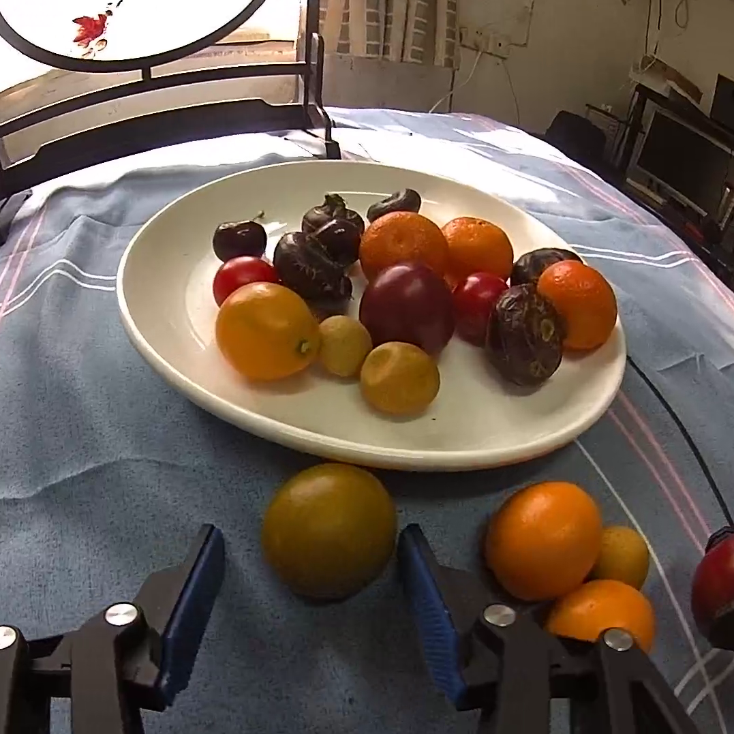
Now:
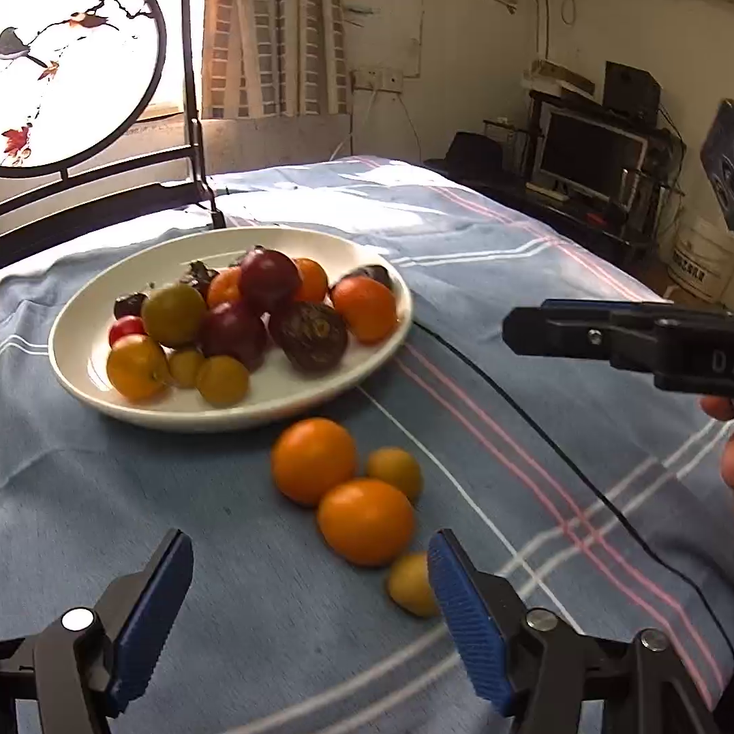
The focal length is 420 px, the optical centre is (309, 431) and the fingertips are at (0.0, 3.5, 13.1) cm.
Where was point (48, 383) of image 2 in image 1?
[108, 333]
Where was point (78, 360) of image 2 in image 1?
[154, 304]
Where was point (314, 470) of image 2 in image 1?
[556, 560]
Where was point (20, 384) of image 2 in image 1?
[67, 329]
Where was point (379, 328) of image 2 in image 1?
[595, 336]
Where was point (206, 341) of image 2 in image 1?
[372, 313]
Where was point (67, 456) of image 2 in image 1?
[144, 474]
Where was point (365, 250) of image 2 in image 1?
[533, 222]
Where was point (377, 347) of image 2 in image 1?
[591, 363]
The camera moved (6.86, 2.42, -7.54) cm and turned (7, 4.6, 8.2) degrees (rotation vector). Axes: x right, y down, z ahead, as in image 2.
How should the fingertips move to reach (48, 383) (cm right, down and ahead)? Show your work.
Same point in image 1: (108, 333)
Lens distortion: too large to triangulate
Depth ≈ 25.9 cm
Right of the camera ≈ -18.8 cm
Down from the camera ≈ -3.5 cm
Offset = (right, down, depth) - fingertips = (-18.8, -3.5, 25.9) - (0.0, 3.5, 13.1) = (-18.8, -7.0, 12.8) cm
Between the fingers? no
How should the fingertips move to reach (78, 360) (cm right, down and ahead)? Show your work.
Same point in image 1: (154, 304)
Lens distortion: too large to triangulate
Depth ≈ 25.0 cm
Right of the camera ≈ -15.6 cm
Down from the camera ≈ -4.8 cm
Offset = (right, down, depth) - fingertips = (-15.6, -4.8, 25.0) - (0.0, 3.5, 13.1) = (-15.6, -8.3, 11.9) cm
Between the fingers? no
